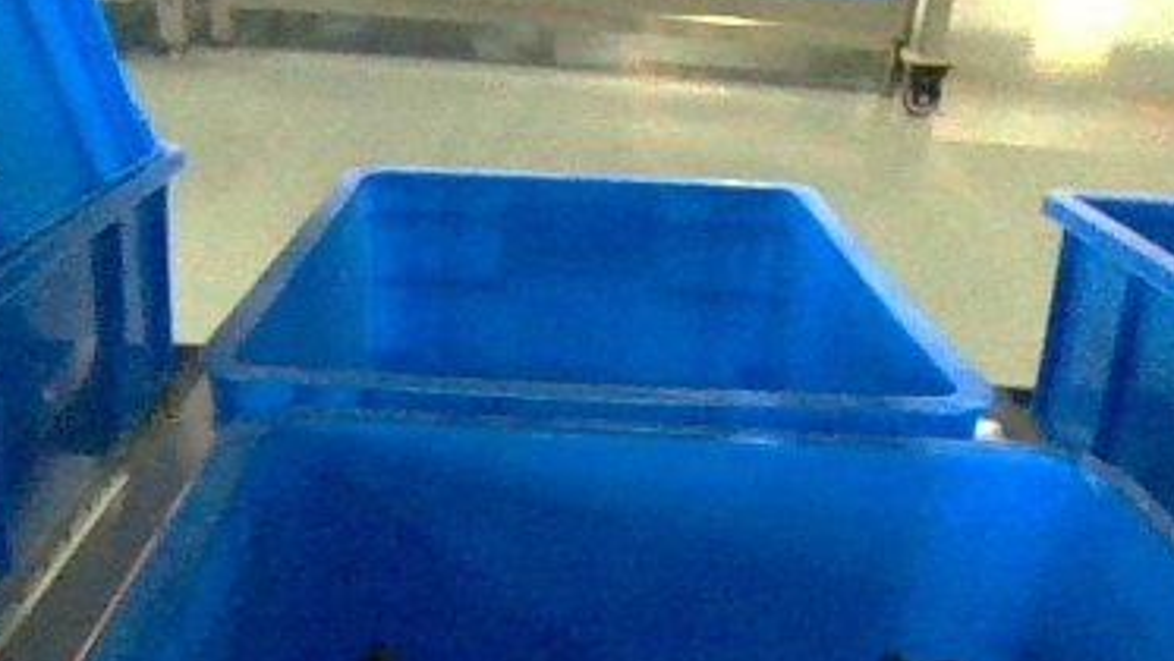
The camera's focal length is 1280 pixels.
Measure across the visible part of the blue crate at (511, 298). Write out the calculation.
Actual size: about 31.8 cm
Endpoints: (251, 292), (918, 309)
Size in the image = sqrt((918 - 251)^2 + (309 - 292)^2) = 667 px
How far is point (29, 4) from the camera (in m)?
0.710
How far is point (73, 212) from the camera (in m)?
0.679
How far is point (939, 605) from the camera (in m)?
0.485
